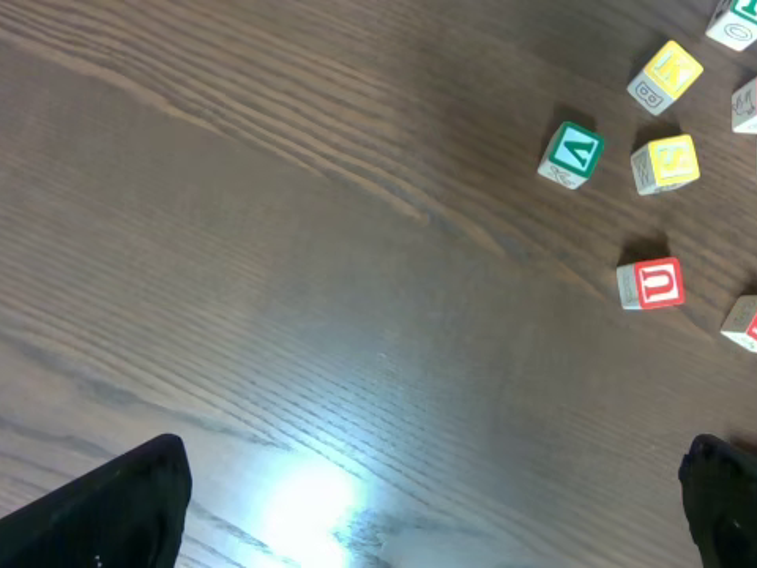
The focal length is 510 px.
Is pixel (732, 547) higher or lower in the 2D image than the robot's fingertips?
lower
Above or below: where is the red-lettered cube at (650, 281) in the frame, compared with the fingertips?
above
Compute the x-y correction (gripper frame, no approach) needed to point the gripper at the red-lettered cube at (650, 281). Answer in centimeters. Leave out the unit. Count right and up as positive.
14.1, -7.1
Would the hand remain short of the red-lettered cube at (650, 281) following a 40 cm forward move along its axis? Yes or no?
no
